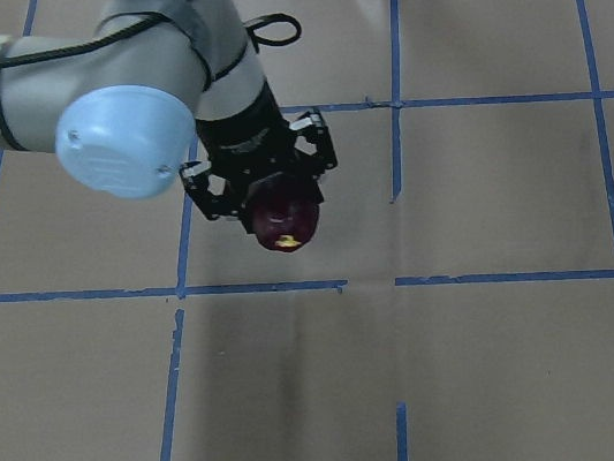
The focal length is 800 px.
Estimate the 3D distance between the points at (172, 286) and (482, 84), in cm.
44.5
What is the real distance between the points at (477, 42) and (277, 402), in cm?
51.9
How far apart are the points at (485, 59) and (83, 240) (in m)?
0.531
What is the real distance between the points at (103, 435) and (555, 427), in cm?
46.3
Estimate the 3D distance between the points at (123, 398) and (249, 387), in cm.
13.3
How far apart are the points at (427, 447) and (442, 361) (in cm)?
9.3
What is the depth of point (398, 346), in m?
0.855
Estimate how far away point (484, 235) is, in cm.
90.0
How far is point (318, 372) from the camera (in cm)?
84.3
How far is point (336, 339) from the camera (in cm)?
86.3
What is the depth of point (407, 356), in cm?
84.6
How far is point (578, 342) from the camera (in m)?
0.844
